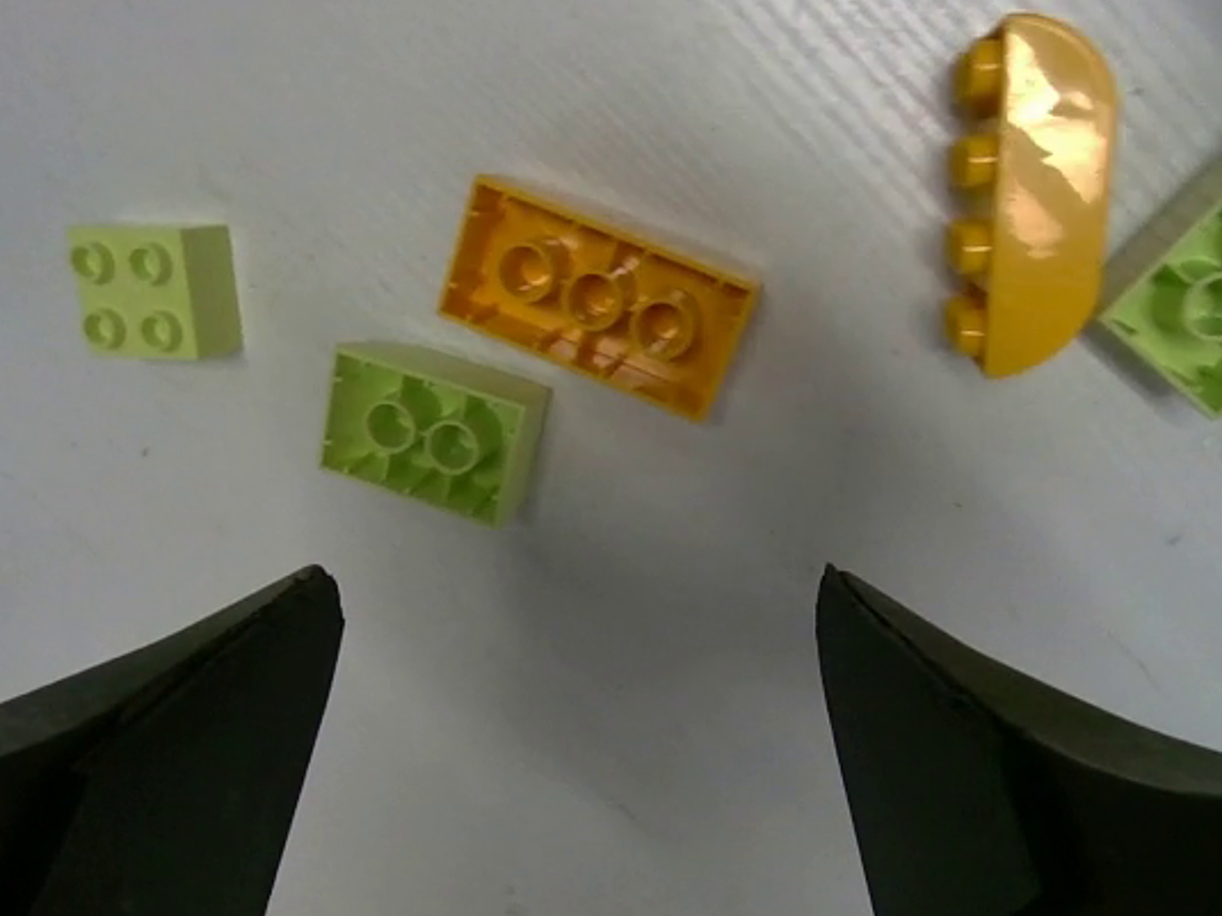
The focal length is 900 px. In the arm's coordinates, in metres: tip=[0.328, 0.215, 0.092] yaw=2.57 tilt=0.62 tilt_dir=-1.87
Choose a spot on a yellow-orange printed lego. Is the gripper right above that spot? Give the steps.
Yellow-orange printed lego: at (1033, 85)
Where the gripper would land: (652, 466)
Offset right in the image ≈ 0.071 m
Offset up in the image ≈ 0.082 m
Image right, in the arm's axes = (cos(yaw), sin(yaw)) = (cos(2.57), sin(2.57)) = (-0.841, 0.541)
Image up, in the arm's axes = (-sin(yaw), cos(yaw)) = (-0.541, -0.841)
Move = offset right × image right + offset up × image up = 0.071 × (-0.841, 0.541) + 0.082 × (-0.541, -0.841) = (-0.104, -0.031) m
New position = tip + move = (0.328, 0.215) + (-0.104, -0.031) = (0.224, 0.184) m
Distance to move = √((-0.104)² + (-0.031)²) = 0.109 m
Lined up (within 0.02 m)? 0.109 ≥ 0.02, so no
